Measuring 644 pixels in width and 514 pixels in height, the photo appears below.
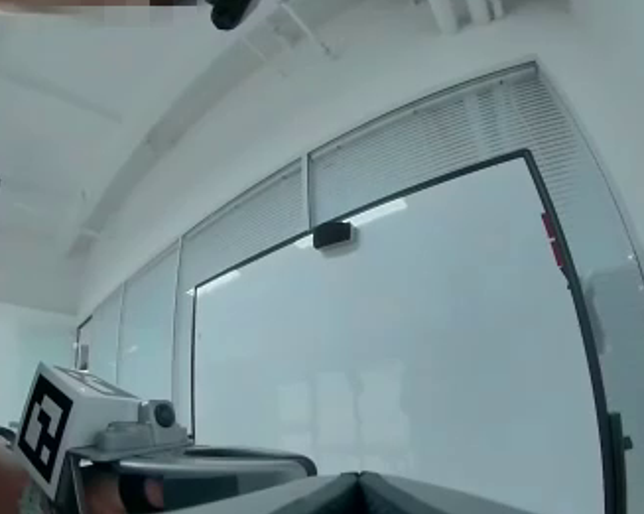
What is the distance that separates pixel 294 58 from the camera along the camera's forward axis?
202.6cm

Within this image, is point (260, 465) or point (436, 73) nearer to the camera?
point (260, 465)

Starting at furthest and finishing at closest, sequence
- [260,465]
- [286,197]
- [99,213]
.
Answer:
[99,213]
[286,197]
[260,465]

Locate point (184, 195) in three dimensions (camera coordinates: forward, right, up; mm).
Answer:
(2322, -1081, 507)

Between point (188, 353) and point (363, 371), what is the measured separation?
1444mm

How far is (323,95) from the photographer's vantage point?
1.673m

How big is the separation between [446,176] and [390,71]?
1044 mm

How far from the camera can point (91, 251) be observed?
12.767 ft

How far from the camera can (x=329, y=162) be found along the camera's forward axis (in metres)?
1.496

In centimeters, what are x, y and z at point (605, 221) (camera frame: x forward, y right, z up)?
(69.8, 85.3, 15.9)

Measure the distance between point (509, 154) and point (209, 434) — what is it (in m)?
1.243

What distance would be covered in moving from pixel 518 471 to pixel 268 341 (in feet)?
2.403

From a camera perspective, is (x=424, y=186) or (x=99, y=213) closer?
(x=424, y=186)

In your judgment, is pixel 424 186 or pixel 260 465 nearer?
pixel 260 465

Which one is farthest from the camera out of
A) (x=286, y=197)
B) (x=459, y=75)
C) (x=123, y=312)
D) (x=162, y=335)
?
(x=123, y=312)

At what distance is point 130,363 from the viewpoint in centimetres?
222.2

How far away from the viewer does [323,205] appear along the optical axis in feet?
4.644

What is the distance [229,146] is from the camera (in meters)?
2.117

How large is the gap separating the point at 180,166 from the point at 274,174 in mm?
1365

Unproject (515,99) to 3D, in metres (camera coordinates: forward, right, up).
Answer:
(1.035, 0.742, 0.673)

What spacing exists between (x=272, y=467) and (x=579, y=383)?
57.2 centimetres

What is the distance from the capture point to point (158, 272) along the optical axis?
2295 millimetres

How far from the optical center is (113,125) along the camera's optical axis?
2434 millimetres
